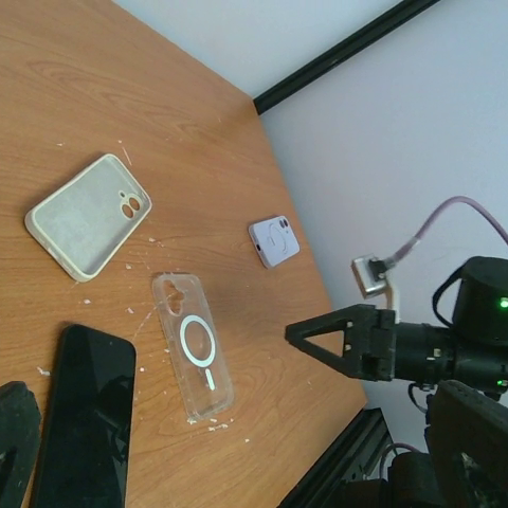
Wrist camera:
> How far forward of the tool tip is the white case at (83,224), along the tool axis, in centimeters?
28.4 centimeters
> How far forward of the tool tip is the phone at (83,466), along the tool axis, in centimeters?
12.9 centimeters
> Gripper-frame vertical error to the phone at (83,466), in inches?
Down 7.4 inches
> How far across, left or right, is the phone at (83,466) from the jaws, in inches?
Left 4.1 inches
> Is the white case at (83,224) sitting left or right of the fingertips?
Left
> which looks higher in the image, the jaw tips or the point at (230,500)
The jaw tips
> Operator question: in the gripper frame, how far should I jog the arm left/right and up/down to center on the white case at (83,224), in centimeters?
Left 13.6 centimeters and down 6.2 centimeters
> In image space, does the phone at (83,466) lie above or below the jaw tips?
Below
